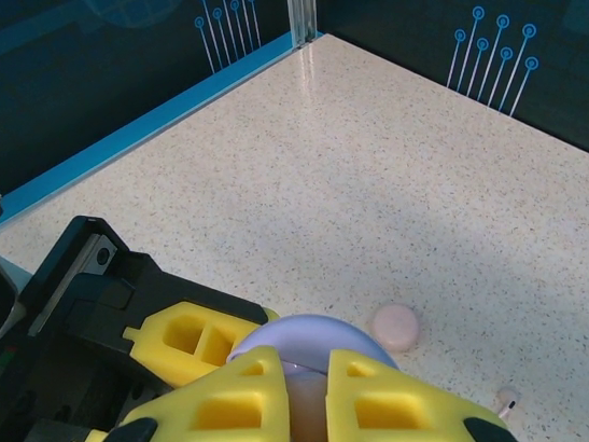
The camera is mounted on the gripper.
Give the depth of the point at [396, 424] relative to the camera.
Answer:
0.072 m
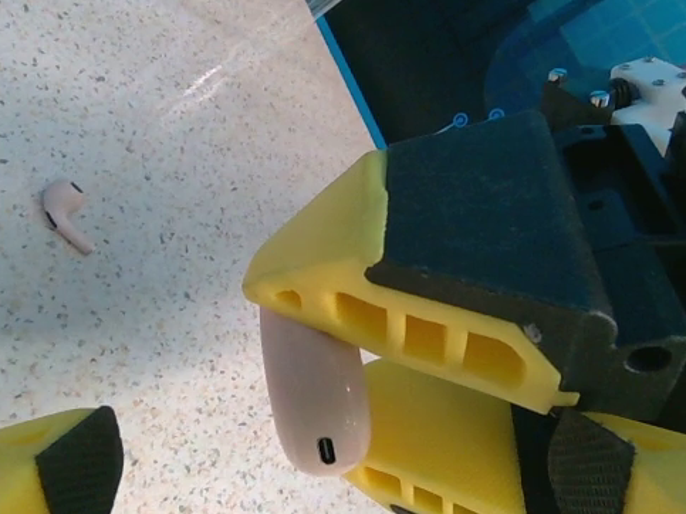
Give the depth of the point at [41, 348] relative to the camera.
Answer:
0.200 m
